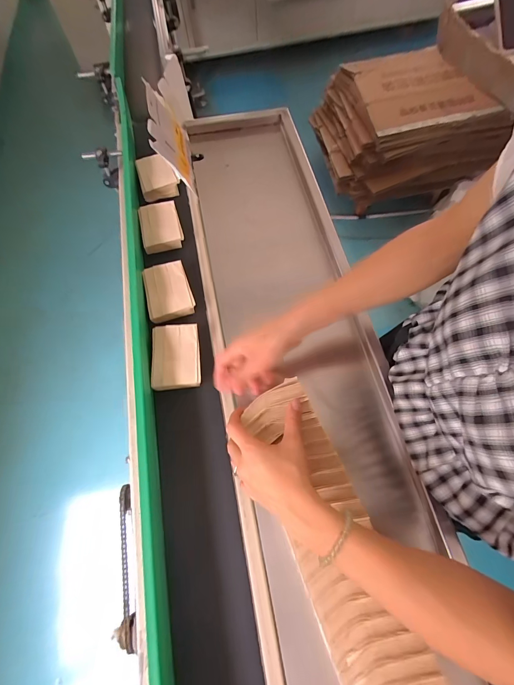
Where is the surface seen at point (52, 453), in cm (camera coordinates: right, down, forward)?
(-117.1, 63.2, 182.3)

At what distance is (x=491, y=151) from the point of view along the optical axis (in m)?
1.486

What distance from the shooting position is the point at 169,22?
112.1 cm

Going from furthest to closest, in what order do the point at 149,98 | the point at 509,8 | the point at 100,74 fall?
the point at 100,74
the point at 509,8
the point at 149,98

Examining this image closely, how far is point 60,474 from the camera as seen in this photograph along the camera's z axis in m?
1.774

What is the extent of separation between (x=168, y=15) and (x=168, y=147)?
90.5 cm

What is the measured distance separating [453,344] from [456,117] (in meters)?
1.627

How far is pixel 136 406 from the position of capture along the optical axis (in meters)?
0.505

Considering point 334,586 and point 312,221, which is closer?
point 334,586

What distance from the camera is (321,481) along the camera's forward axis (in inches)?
15.48

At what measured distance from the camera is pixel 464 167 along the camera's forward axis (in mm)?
1536

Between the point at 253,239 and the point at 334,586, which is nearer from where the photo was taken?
the point at 334,586

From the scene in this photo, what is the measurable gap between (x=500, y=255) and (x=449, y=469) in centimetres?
25.4

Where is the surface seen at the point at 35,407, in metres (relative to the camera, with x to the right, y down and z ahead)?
(-1.312, 0.380, 1.878)

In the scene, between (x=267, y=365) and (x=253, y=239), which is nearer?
(x=267, y=365)

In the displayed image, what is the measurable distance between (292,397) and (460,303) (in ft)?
0.780

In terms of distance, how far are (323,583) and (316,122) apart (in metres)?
1.956

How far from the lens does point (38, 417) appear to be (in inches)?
73.64

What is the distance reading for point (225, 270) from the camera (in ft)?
3.707

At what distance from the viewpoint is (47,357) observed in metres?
2.041

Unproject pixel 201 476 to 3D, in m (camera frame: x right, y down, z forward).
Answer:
(-0.133, 0.320, 0.770)

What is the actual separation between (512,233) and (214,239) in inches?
35.81

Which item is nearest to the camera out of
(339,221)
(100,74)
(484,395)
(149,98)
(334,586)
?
(484,395)
